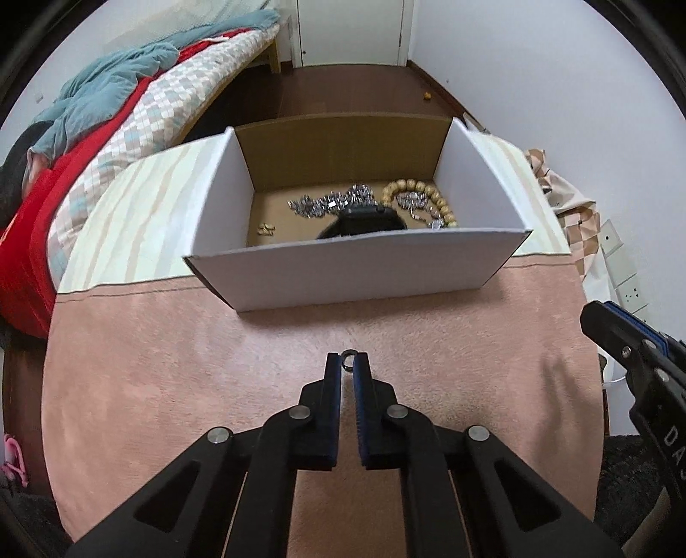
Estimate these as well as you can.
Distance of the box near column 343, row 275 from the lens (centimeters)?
13.8
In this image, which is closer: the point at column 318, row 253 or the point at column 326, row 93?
point at column 318, row 253
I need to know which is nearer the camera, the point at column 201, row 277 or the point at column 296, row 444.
point at column 296, row 444
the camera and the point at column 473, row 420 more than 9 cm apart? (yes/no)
yes
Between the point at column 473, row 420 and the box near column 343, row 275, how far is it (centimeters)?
12.3
